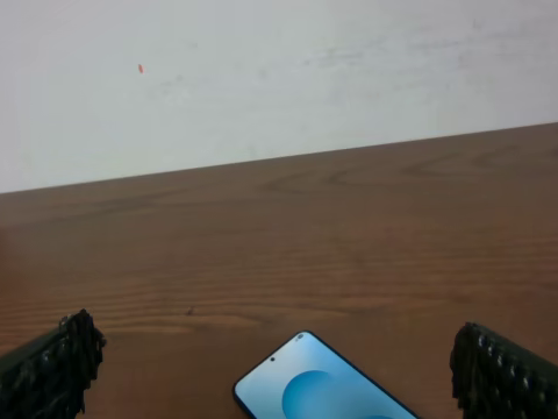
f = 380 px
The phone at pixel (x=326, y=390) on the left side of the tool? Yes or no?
no
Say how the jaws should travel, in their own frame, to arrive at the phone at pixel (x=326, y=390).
3.5 cm to the right, then 14.6 cm down, then 10.2 cm forward
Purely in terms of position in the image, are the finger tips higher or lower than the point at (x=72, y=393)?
higher
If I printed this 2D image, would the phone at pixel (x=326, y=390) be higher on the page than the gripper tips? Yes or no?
no
